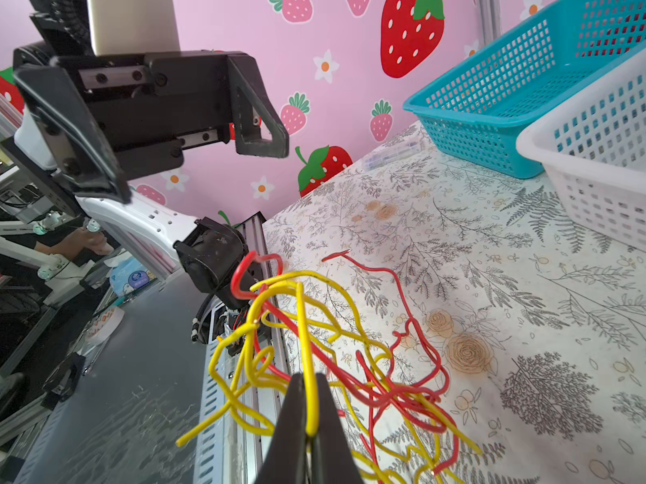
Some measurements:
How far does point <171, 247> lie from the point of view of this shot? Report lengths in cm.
approx. 38.2 centimetres
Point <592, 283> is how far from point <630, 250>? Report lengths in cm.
approx. 4.9 centimetres
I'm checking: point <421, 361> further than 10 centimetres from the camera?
yes
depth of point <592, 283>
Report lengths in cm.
approx. 26.2 centimetres
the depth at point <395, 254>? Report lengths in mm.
approx. 401 millimetres
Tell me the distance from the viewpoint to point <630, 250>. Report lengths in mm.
approx. 268 millimetres
